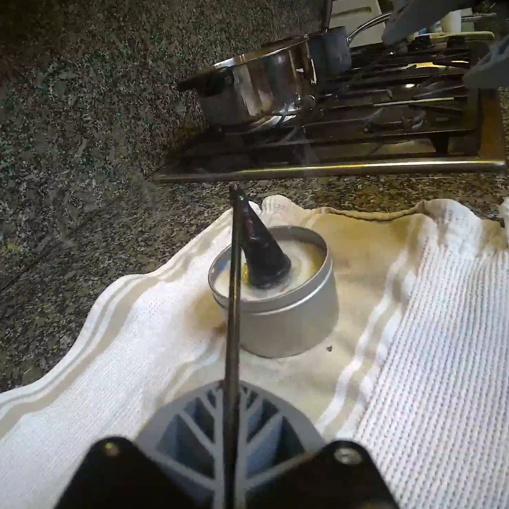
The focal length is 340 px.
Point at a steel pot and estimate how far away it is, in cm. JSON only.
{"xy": [264, 85], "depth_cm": 47.3}
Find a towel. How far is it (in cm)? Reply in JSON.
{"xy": [466, 362], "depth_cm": 17.1}
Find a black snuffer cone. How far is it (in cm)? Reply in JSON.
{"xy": [267, 261], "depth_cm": 19.4}
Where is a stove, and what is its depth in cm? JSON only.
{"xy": [399, 114], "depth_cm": 42.6}
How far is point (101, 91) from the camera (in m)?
0.527
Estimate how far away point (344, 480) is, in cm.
6.9
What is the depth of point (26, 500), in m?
0.190
